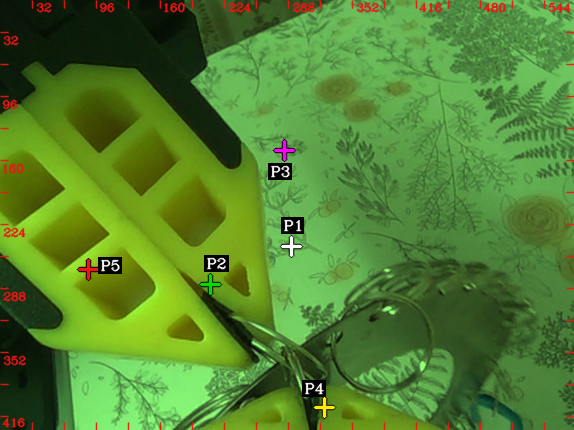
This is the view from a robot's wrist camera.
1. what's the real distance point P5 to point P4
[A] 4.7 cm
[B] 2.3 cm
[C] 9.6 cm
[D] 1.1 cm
A
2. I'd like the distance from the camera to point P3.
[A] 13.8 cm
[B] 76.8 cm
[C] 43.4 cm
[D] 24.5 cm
C
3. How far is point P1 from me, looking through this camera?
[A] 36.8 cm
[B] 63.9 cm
A
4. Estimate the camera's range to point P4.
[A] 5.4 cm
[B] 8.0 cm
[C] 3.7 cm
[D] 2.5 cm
B
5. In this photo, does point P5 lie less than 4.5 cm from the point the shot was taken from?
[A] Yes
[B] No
B
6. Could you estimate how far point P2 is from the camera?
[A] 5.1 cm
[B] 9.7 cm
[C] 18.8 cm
B
